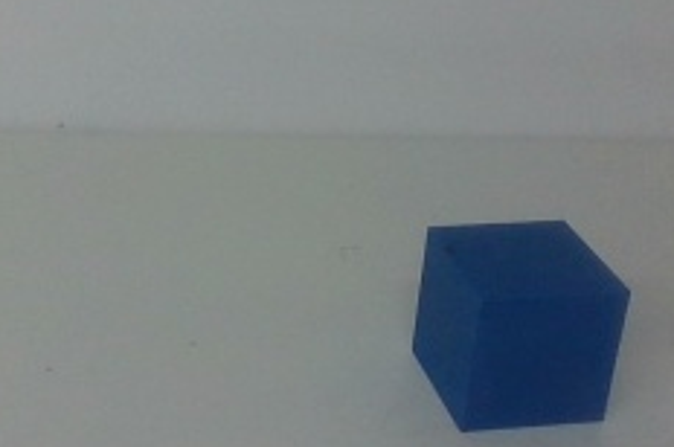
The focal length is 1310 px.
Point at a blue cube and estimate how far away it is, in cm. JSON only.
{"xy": [521, 323], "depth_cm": 42.2}
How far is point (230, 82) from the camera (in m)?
0.660
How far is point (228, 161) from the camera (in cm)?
64.6
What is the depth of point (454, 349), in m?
0.442
